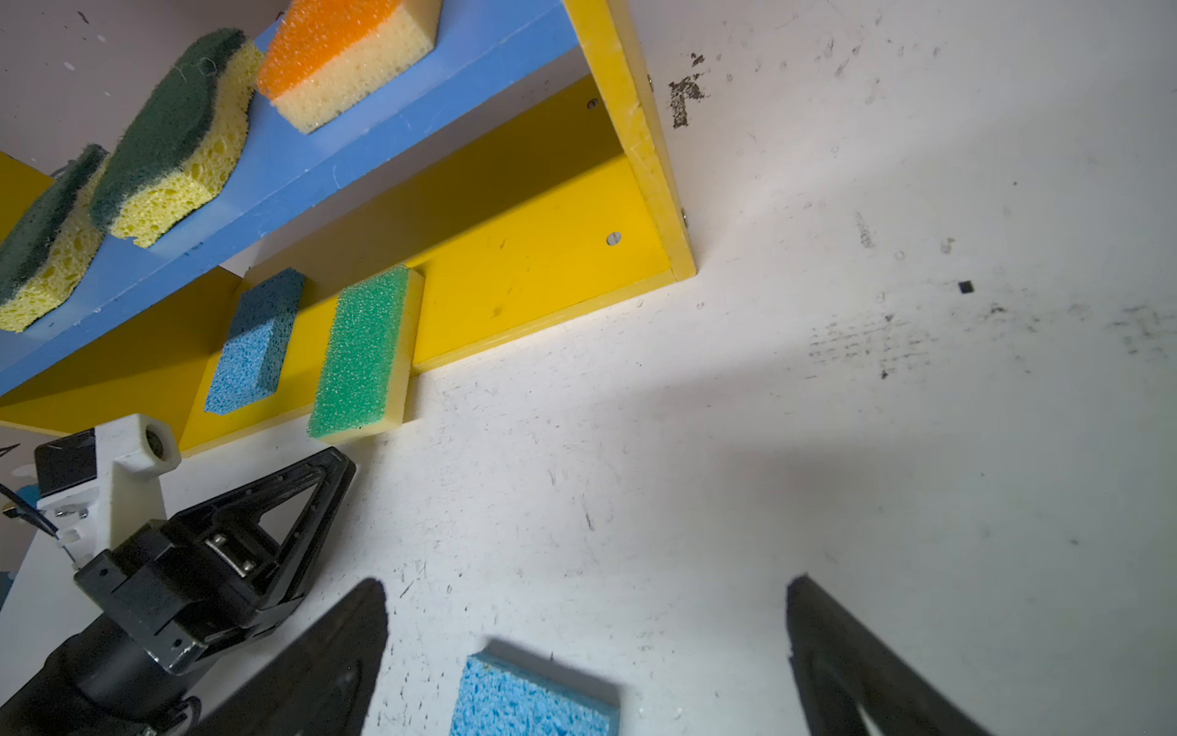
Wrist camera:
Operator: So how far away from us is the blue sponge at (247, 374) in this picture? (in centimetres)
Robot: 36.0 cm.
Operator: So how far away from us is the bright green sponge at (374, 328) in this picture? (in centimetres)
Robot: 29.7 cm.
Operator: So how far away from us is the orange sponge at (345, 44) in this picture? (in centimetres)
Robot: 14.3 cm.
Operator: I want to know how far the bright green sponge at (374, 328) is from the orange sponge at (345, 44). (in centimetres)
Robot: 18.7 cm.
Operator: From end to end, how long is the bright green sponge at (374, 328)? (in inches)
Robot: 4.7 in.
